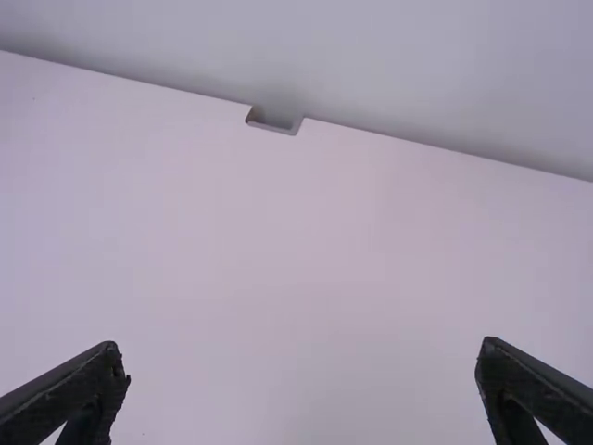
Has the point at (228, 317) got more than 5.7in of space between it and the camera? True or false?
true
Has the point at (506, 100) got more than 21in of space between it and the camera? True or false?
false
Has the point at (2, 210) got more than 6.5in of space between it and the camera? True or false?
true
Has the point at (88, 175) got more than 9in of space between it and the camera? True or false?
true
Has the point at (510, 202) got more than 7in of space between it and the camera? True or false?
true
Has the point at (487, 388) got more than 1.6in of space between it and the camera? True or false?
true
